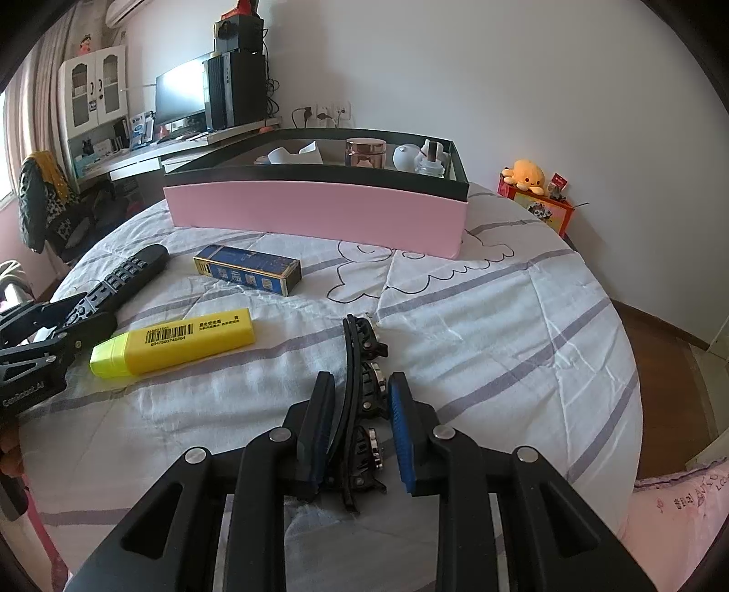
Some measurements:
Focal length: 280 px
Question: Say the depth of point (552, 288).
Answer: 17.3 centimetres, roughly.

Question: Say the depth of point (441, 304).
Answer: 15.8 centimetres, roughly.

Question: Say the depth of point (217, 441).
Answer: 9.5 centimetres, roughly.

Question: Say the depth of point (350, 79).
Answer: 94.2 centimetres, roughly.

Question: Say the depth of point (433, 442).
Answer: 7.2 centimetres, roughly.

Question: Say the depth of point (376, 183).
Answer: 17.6 centimetres, roughly.

